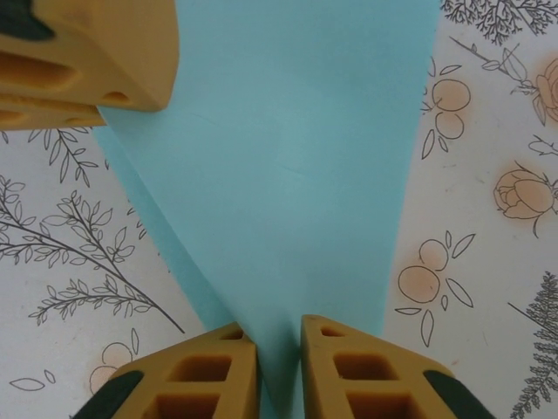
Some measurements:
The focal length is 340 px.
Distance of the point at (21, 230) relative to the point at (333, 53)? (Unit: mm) 108
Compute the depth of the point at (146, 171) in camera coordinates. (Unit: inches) 3.8
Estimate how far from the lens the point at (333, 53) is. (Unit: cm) 10.6
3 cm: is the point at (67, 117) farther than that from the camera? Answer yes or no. yes
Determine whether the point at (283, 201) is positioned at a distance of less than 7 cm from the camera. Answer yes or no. no
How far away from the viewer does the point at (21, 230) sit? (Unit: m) 0.101
